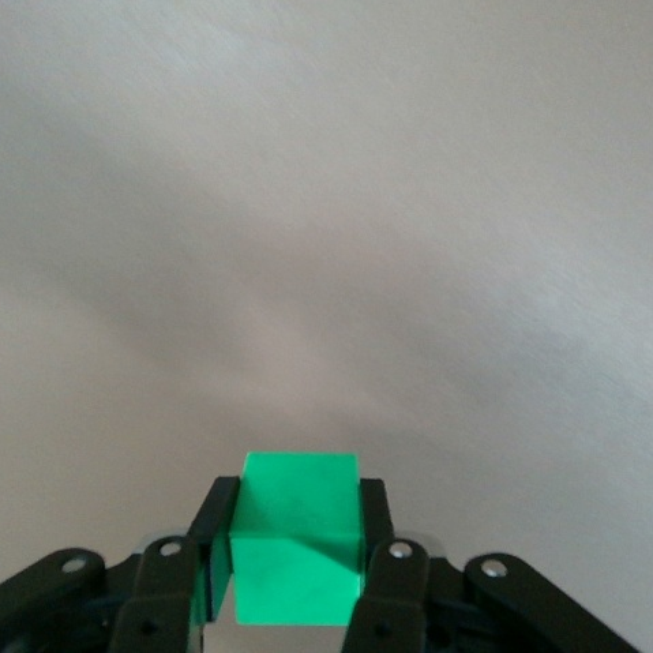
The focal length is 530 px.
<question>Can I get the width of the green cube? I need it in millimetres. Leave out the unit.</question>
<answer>33</answer>
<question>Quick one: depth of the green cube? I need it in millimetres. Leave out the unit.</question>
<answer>129</answer>
